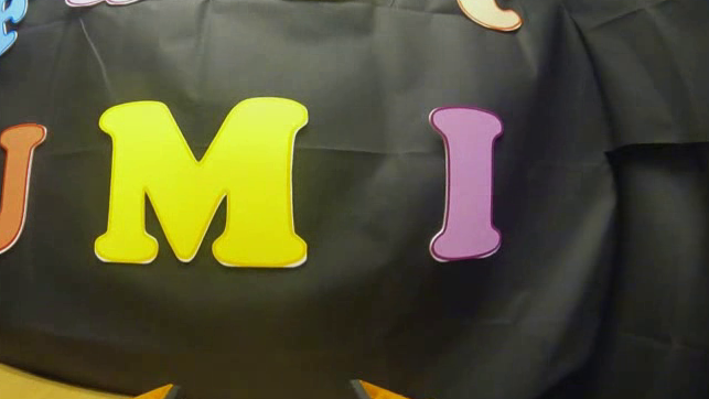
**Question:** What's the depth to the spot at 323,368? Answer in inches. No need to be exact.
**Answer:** Roughly 22 in.

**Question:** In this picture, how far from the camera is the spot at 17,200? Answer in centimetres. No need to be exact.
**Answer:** Roughly 42 cm.

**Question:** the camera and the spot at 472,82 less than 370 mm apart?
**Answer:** No.

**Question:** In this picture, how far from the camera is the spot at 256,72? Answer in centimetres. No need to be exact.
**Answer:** Roughly 57 cm.

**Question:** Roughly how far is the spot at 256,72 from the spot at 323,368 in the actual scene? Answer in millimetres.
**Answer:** Roughly 607 mm.

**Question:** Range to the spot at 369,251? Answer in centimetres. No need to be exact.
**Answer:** Roughly 56 cm.

